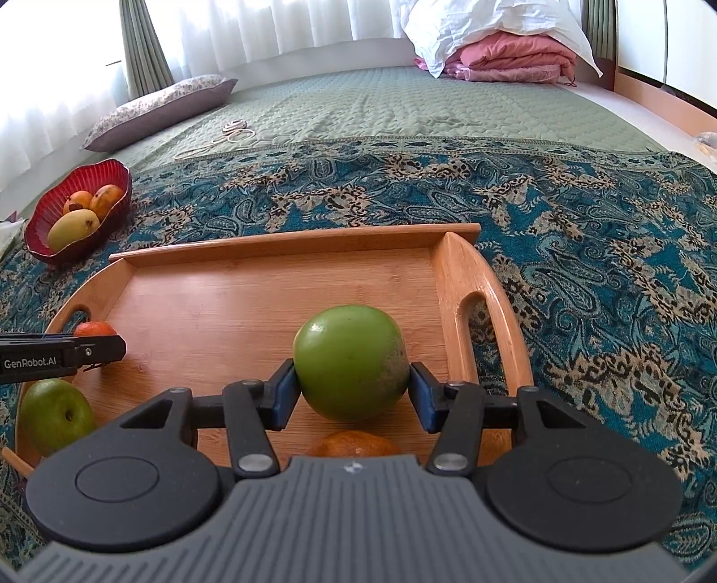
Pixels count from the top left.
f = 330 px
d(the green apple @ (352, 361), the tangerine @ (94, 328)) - 20cm
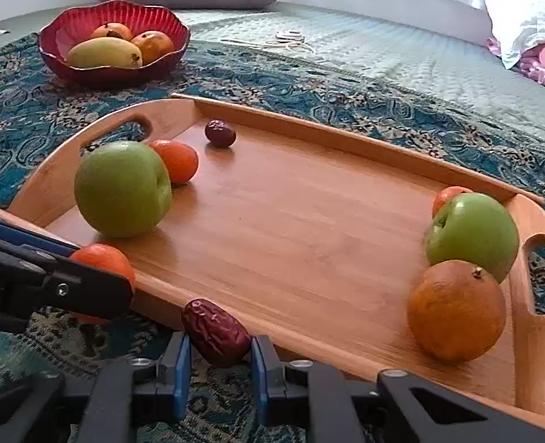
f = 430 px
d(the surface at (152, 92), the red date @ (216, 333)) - 42cm
